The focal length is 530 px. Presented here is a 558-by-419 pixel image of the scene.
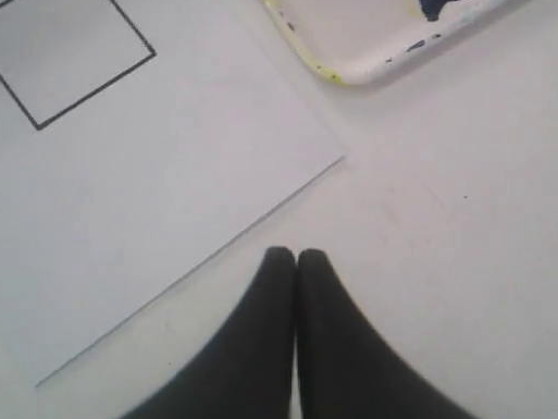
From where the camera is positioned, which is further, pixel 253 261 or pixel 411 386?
pixel 253 261

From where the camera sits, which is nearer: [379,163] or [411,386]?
[411,386]

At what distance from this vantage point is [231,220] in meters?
0.33

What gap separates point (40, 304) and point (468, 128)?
0.28 m

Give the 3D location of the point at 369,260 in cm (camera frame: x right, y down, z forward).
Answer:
(5.4, 3.1, 32.4)

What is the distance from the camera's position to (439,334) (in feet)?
1.04

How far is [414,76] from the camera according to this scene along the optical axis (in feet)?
1.14

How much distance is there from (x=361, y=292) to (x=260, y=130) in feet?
0.40

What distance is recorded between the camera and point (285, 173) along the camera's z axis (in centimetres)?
33.8

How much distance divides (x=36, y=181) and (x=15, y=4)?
0.391 ft

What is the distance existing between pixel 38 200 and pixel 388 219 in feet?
0.70

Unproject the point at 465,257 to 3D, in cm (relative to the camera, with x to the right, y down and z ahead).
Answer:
(11.3, 2.9, 32.5)

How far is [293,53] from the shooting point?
1.171ft

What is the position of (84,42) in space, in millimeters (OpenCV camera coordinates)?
(-127, -109, 349)

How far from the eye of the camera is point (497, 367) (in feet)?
1.03

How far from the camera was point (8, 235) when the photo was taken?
0.33m

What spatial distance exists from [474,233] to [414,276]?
0.05 metres

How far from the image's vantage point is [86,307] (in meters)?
0.32

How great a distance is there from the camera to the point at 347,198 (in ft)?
1.09

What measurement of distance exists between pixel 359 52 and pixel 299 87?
0.148 ft

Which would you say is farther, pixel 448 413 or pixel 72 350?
pixel 72 350
